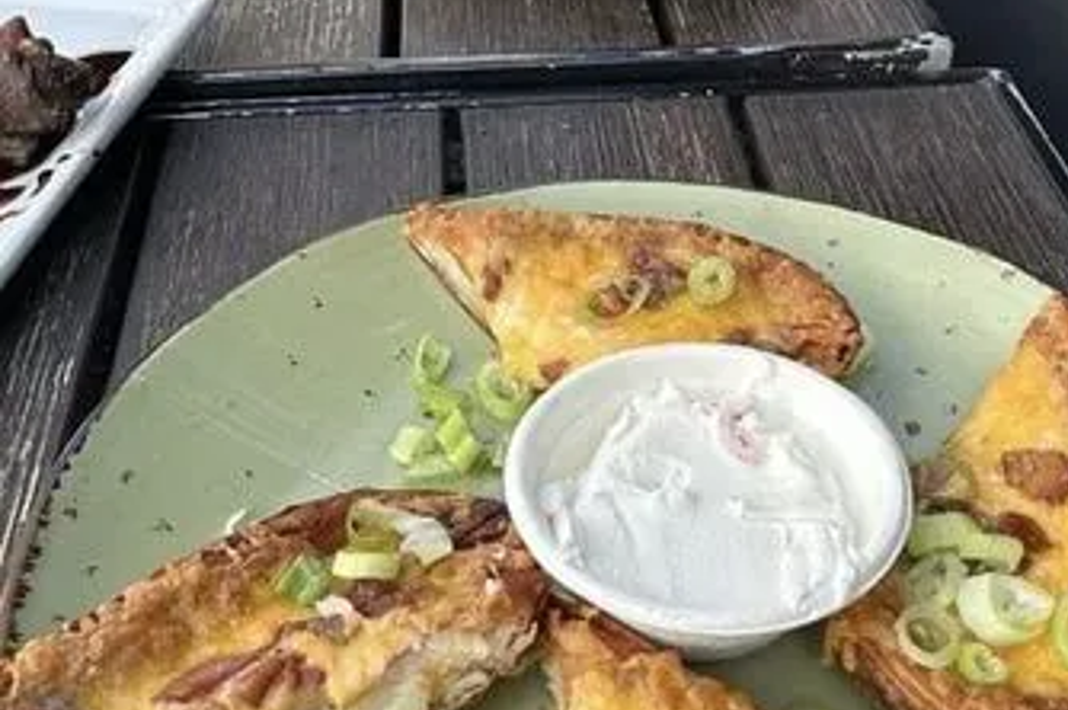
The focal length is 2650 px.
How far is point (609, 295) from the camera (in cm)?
57.7
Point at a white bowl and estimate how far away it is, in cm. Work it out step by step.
Location: (730, 375)
Endpoints: (506, 465), (909, 484)
Span in the image = √((909 − 506)² + (484 − 465)²) = 403 px
True span ≈ 8.2 cm
Depth = focal length × true span / span in the image = 2650 × 8.2 / 403 = 53.9 cm
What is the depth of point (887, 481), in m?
0.53
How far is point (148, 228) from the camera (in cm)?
64.2
